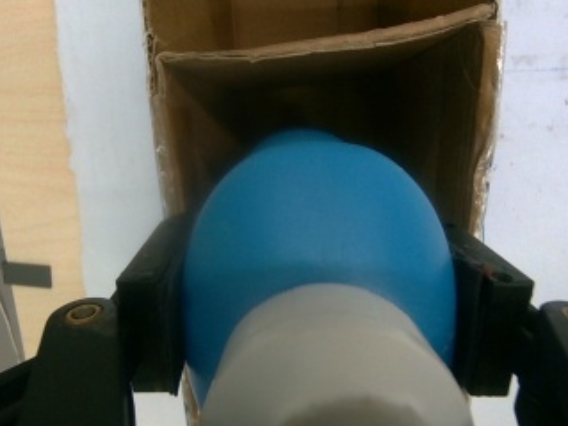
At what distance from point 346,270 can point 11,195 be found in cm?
35.6

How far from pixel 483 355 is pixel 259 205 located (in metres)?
0.053

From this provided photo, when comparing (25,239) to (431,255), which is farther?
(25,239)

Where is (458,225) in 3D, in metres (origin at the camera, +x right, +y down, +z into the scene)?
(0.052, 0.004, 0.119)

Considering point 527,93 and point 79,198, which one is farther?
point 79,198

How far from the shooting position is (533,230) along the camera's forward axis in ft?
0.933

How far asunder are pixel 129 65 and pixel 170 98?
0.194 meters

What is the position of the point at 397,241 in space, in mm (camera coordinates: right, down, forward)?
(22, 6, 76)

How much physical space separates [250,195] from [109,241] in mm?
275

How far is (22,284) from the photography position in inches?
13.43

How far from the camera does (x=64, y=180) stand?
316mm

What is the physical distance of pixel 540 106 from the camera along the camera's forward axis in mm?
267

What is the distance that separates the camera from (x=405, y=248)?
76mm

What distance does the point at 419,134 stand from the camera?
0.522ft

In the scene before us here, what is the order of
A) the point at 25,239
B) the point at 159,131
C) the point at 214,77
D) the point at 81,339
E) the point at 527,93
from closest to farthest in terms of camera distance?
the point at 81,339 → the point at 159,131 → the point at 214,77 → the point at 527,93 → the point at 25,239

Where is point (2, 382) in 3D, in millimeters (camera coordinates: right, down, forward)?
(-47, 28, 61)

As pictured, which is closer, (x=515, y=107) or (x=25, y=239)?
(x=515, y=107)

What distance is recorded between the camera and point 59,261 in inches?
13.18

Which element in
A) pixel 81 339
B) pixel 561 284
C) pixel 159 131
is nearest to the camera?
pixel 81 339

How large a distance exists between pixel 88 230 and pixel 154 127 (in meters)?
0.237

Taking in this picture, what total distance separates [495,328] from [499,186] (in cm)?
23.6

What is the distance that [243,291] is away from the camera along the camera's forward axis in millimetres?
71

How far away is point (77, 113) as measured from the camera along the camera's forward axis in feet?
0.960
